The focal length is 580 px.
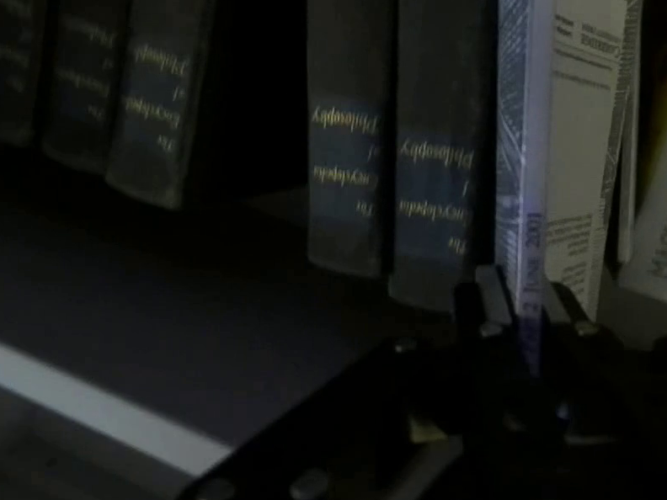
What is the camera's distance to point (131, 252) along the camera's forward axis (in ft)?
1.339

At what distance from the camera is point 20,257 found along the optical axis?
1.252ft

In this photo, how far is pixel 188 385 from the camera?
0.998 feet

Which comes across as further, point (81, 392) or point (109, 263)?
point (109, 263)

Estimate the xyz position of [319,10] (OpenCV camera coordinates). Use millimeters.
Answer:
(-6, -113, 271)

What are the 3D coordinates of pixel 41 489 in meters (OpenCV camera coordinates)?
(-0.372, 0.308, 0.802)

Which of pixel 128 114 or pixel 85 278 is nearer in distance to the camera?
pixel 128 114

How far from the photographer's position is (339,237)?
0.953ft

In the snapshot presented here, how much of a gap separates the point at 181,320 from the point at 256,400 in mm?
78

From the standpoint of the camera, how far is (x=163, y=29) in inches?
11.93

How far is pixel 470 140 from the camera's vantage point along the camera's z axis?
9.98 inches

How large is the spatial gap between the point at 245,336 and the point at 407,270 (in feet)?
0.386

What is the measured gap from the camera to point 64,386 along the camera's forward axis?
0.986ft

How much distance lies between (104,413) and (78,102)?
171 mm

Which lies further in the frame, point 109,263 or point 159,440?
point 109,263

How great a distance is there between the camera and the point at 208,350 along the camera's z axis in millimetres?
332

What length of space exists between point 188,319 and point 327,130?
0.147 metres

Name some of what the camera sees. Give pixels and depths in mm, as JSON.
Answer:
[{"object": "dark encyclopedia volumes", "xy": [350, 102], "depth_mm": 275}]
